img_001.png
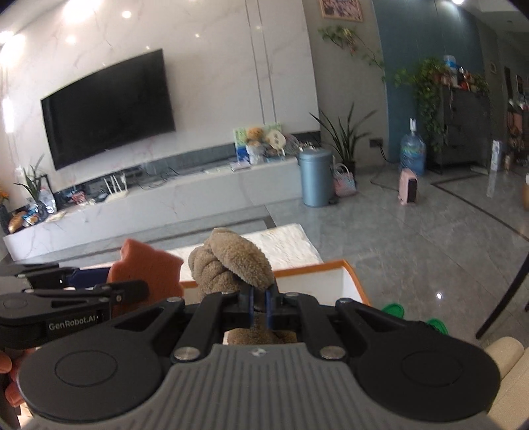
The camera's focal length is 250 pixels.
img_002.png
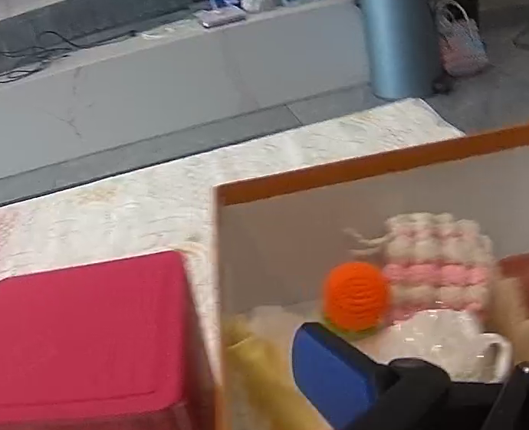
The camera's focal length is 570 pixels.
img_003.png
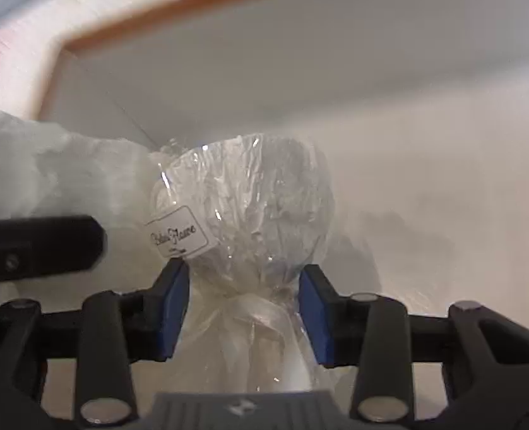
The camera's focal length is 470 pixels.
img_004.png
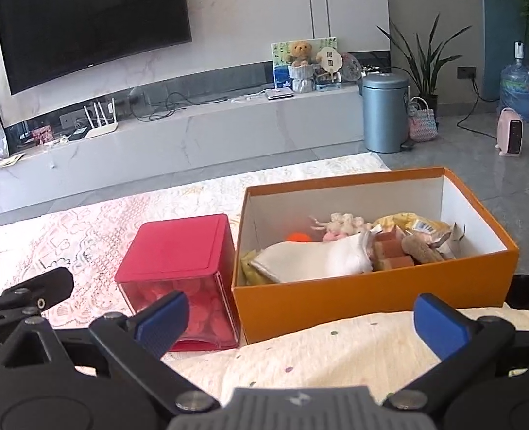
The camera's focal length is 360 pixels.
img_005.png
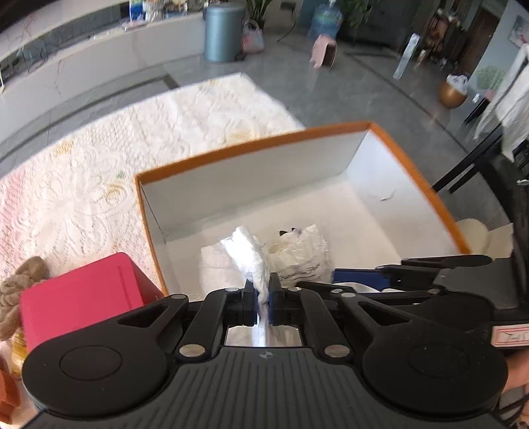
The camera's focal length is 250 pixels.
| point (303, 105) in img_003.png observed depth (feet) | 0.9 |
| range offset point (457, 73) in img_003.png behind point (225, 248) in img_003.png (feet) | 0.4 |
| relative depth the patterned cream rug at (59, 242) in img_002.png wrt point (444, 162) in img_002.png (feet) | 0.6 |
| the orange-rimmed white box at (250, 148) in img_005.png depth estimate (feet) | 0.7 |
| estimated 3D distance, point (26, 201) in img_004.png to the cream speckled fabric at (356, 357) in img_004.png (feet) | 7.5 |
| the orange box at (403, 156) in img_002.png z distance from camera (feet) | 1.2 |
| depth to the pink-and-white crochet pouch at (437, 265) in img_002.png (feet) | 1.2 |
